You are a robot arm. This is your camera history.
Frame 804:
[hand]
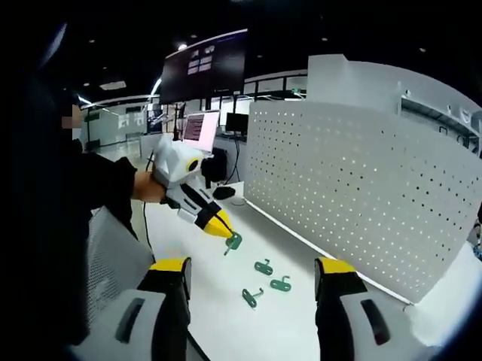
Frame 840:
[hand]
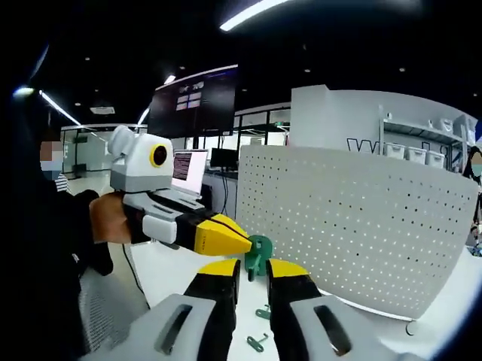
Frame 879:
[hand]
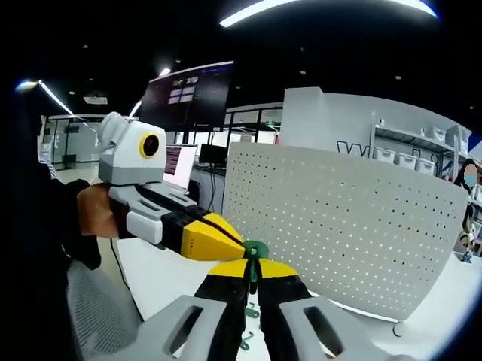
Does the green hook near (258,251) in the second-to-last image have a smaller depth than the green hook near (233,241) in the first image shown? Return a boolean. true
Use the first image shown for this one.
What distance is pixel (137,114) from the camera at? about 417.2 cm
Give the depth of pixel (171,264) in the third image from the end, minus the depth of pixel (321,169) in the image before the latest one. -25.1 cm
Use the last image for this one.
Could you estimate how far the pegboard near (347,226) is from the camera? about 28.8 cm
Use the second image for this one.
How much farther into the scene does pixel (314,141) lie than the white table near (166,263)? about 217.0 cm
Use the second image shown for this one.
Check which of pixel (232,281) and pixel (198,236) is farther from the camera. pixel (198,236)
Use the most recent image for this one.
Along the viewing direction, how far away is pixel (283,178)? about 39.7 cm
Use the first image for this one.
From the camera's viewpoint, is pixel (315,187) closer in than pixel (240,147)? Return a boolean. true
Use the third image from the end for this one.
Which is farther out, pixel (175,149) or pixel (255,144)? pixel (255,144)
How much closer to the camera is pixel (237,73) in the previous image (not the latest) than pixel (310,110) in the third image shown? 193.9 cm
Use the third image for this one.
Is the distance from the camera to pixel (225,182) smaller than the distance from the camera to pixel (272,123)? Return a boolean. true
